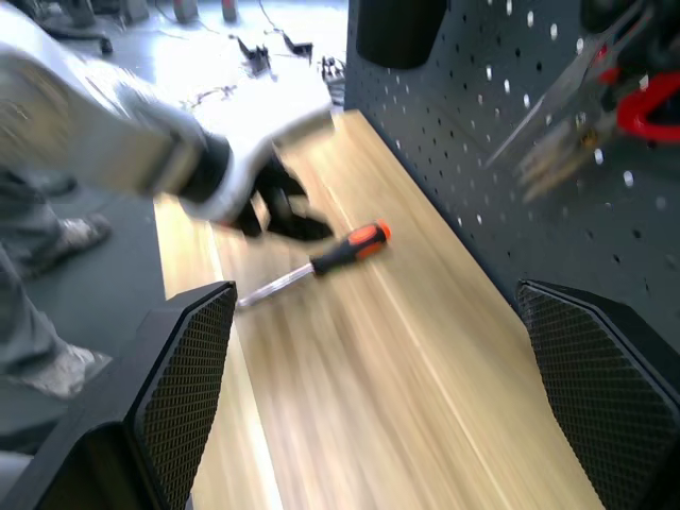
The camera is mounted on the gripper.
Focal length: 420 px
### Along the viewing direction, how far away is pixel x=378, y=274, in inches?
approx. 15.4 in

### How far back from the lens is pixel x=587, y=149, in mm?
approx. 231 mm

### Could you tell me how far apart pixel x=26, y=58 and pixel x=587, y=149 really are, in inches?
approx. 10.7 in

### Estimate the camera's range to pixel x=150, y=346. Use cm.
approx. 6.9 cm

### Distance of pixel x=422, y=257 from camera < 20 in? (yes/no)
yes

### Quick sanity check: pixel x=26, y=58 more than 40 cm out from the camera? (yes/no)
no

